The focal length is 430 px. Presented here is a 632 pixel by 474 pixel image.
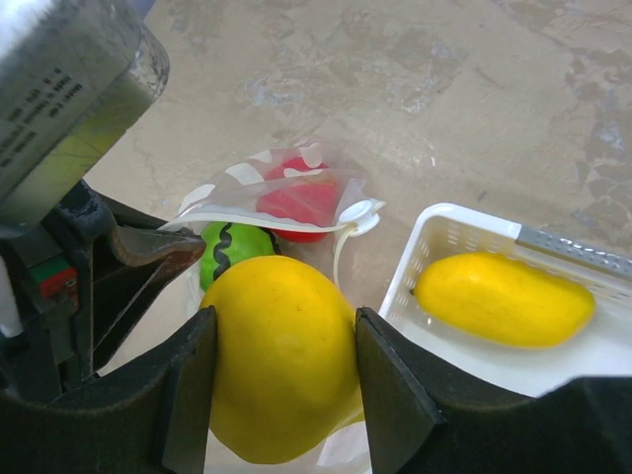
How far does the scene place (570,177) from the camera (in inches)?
14.32

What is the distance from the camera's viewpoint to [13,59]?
0.171 ft

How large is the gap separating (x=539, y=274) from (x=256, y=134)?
30.2cm

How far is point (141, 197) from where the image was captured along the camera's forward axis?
490 mm

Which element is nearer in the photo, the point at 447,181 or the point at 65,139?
the point at 65,139

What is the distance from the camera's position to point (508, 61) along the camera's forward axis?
398 mm

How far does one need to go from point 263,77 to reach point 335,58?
8.2cm

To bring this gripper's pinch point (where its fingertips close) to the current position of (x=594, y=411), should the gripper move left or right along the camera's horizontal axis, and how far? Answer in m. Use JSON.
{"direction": "right", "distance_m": 0.032}

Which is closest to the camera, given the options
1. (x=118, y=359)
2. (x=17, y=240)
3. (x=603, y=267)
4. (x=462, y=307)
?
(x=17, y=240)

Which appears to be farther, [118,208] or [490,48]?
[490,48]

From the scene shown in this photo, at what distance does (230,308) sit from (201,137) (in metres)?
0.38

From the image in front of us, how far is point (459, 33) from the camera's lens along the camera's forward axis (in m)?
0.42

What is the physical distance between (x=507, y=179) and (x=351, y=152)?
0.468 feet

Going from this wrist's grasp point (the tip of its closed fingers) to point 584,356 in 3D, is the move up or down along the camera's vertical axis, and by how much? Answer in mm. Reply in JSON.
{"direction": "down", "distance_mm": 63}

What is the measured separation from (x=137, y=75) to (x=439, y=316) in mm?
300

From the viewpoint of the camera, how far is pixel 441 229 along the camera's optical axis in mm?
325

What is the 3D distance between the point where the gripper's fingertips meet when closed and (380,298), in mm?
251

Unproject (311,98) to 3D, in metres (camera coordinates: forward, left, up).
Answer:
(0.450, 0.005, 0.145)

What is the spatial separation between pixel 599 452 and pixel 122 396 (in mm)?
67

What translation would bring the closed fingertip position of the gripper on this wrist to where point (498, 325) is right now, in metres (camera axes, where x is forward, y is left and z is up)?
(0.164, -0.139, -0.035)

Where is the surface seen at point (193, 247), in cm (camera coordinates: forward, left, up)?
(19.4, 5.7, -0.5)

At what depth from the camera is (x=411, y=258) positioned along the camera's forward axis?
311mm

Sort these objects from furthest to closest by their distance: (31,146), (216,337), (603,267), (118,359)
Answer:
(118,359) → (603,267) → (216,337) → (31,146)

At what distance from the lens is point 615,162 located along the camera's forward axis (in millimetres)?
356

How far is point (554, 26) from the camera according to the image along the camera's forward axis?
1.289ft

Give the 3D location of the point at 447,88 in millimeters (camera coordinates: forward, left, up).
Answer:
(410, -123, 139)

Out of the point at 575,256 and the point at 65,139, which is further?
the point at 575,256
